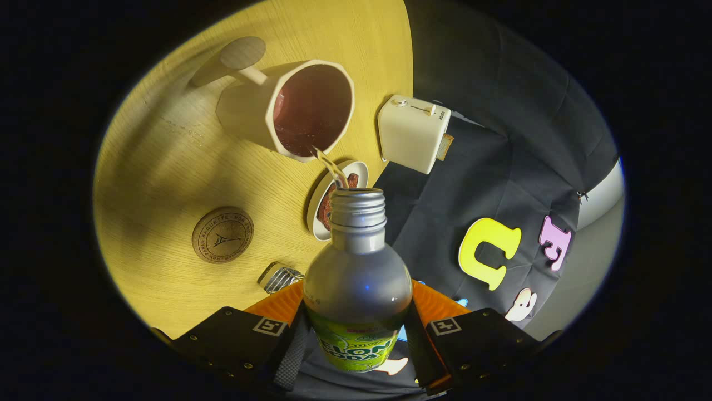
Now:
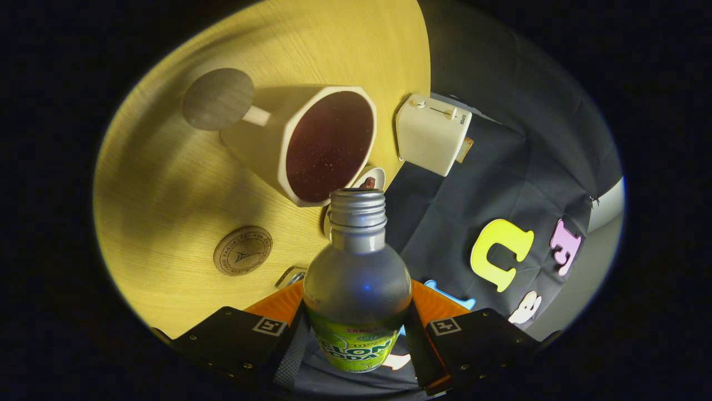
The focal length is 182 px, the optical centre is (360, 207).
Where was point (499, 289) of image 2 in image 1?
[491, 288]
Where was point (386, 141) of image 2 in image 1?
[369, 141]
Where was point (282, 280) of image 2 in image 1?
[264, 276]
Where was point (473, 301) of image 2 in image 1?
[465, 300]
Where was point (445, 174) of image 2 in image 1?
[427, 171]
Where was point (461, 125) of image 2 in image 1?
[440, 120]
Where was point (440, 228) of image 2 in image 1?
[425, 228]
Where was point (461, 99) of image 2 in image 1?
[444, 104]
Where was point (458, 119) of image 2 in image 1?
[437, 115]
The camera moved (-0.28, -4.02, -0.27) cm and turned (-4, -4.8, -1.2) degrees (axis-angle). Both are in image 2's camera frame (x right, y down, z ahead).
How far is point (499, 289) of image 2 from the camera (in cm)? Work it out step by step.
Same point in image 1: (491, 288)
Lens distortion: too large to triangulate
Estimated depth ~ 53.5 cm
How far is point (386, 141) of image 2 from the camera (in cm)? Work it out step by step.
Same point in image 1: (369, 141)
Lens distortion: too large to triangulate
Estimated depth ~ 39.6 cm
